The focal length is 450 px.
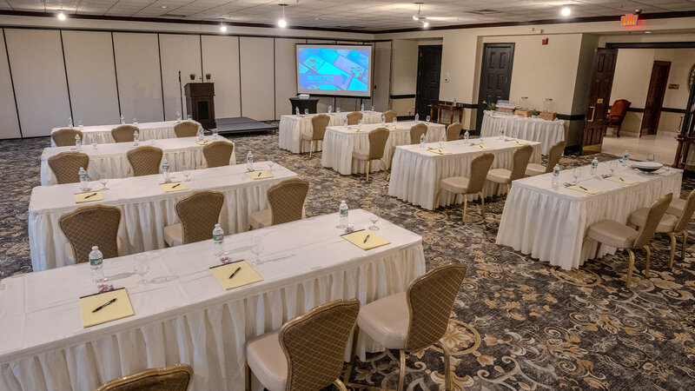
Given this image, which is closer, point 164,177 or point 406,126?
point 164,177

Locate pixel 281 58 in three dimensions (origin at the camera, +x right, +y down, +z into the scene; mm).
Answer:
(-2239, -4609, 15023)

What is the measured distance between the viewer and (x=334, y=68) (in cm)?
1476

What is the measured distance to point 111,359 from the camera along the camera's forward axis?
233 centimetres

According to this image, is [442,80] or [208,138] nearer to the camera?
[208,138]

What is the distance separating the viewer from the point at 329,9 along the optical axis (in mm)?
9445

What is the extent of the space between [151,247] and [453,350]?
124 inches

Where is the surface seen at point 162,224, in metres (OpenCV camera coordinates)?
(-1.92, 0.30, 4.61)

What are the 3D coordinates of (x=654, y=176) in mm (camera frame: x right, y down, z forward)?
(3860, -235, 5605)

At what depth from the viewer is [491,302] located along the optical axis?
165 inches

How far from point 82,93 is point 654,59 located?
55.4ft

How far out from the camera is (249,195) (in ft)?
16.8

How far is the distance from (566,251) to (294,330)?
145 inches

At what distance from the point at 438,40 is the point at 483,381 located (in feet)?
46.2

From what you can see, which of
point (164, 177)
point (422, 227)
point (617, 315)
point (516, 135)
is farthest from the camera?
point (516, 135)

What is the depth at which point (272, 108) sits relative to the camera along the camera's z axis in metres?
15.2

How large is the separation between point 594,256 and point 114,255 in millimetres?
5098

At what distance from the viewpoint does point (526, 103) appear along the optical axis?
466 inches

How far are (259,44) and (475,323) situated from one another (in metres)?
12.8

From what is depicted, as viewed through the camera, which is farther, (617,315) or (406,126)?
(406,126)

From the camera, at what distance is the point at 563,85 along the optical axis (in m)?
10.9

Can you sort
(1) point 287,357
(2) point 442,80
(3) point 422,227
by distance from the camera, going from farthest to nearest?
(2) point 442,80
(3) point 422,227
(1) point 287,357

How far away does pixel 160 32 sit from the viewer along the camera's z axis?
1279 centimetres
